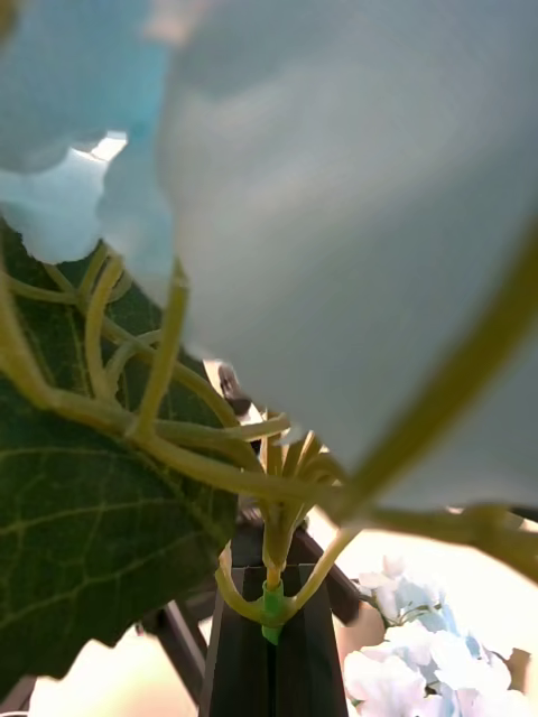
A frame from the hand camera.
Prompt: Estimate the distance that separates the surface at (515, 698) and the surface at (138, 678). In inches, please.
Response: About 15.1 inches.

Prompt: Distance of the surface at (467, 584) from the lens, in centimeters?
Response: About 46.2 centimeters.

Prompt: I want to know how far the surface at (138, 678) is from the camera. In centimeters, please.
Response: About 49.6 centimeters.

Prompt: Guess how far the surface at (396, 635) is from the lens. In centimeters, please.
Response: About 32.5 centimeters.

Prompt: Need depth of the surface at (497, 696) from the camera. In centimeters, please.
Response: About 33.0 centimeters.

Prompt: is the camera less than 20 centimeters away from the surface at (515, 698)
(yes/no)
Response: No.

